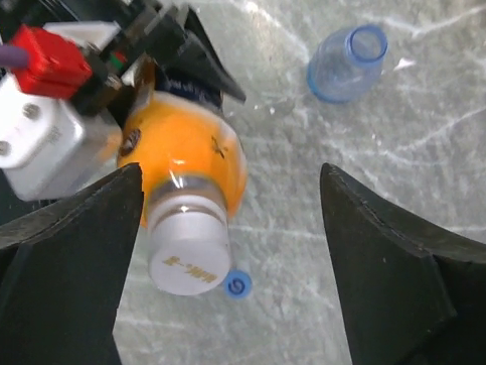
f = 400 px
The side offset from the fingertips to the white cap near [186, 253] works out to 1.4 cm to the left.
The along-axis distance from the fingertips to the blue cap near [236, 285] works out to 7.0 cm.
